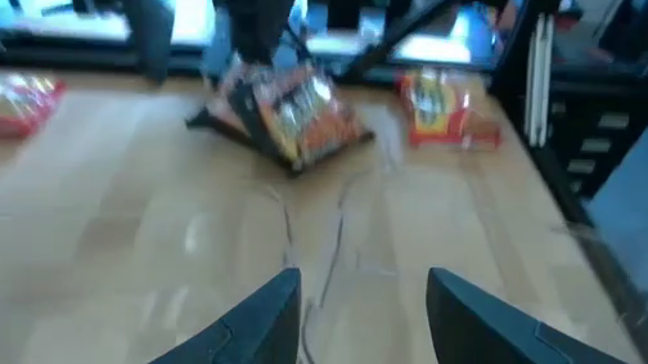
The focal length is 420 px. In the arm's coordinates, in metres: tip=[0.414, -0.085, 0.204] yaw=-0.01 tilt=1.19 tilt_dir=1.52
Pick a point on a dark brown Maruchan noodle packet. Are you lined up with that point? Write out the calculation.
Dark brown Maruchan noodle packet: at (278, 111)
Going straight down, the gripper lands: below the picture
Error right in the picture: about -0.044 m
Error up in the picture: about 0.316 m
Picture right, in the arm's axes = (cos(yaw), sin(yaw)) = (cos(-0.01), sin(-0.01)) = (1.000, -0.010)
Picture up, in the arm's axes = (-sin(yaw), cos(yaw)) = (0.010, 1.000)
Move = error right * picture right + error up * picture up = -0.044 * (1.000, -0.010) + 0.316 * (0.010, 1.000) = (-0.041, 0.316) m
Target = tip + move = (0.414, -0.085) + (-0.041, 0.316) = (0.373, 0.231) m
Length of the move = sqrt((-0.041)^2 + 0.316^2) = 0.319 m
Lined up (within 0.02 m)? 0.319 >= 0.02, so no
